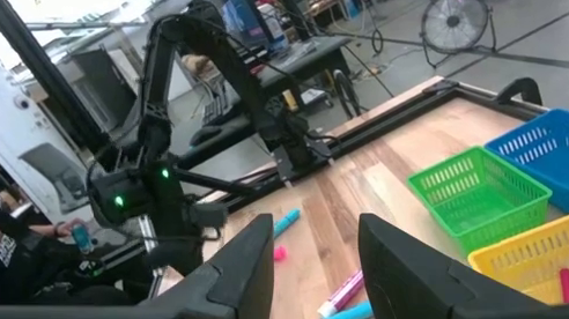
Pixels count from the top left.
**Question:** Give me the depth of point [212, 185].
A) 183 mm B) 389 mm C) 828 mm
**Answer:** C)

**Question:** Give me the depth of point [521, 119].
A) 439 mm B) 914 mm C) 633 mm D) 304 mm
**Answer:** C)

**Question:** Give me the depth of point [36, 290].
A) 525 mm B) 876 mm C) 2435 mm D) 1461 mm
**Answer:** B)

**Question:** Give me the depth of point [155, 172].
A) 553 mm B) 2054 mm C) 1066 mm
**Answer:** A)

